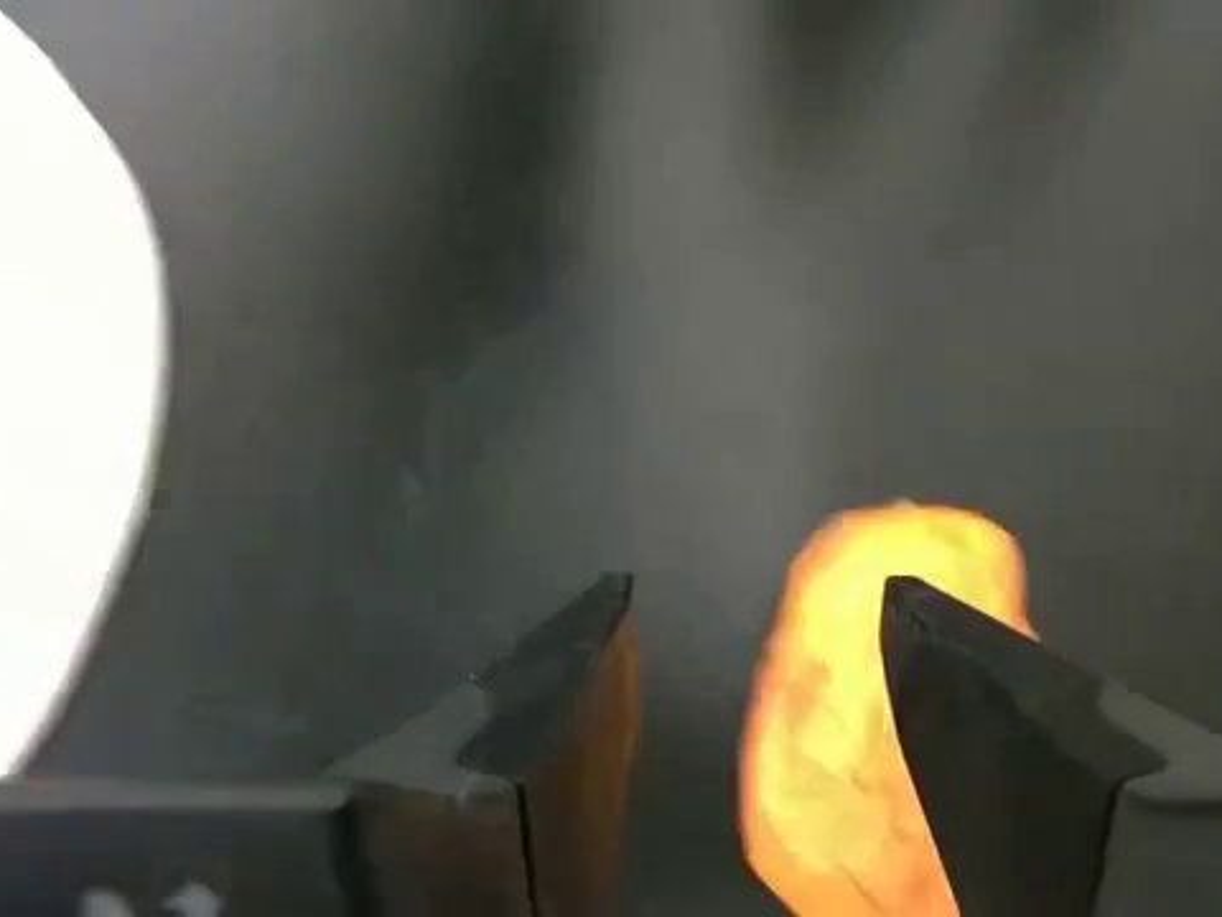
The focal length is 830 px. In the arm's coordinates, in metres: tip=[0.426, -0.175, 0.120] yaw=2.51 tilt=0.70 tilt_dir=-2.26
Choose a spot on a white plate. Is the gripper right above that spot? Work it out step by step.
White plate: at (14, 314)
Where the gripper would land: (711, 684)
Gap right in the picture ≈ -0.196 m
Gap up in the picture ≈ 0.101 m
Picture right, in the arm's axes = (cos(yaw), sin(yaw)) = (cos(2.51), sin(2.51)) = (-0.807, 0.590)
Picture up, in the arm's axes = (-sin(yaw), cos(yaw)) = (-0.590, -0.807)
Move = gap right × picture right + gap up × picture up = -0.196 × (-0.807, 0.590) + 0.101 × (-0.590, -0.807) = (0.099, -0.197) m
Target = tip + move = (0.426, -0.175) + (0.099, -0.197) = (0.525, -0.372) m
Distance to move = √(0.099² + (-0.197)²) = 0.220 m
Lined up (within 0.02 m)? 0.220 ≥ 0.02, so no
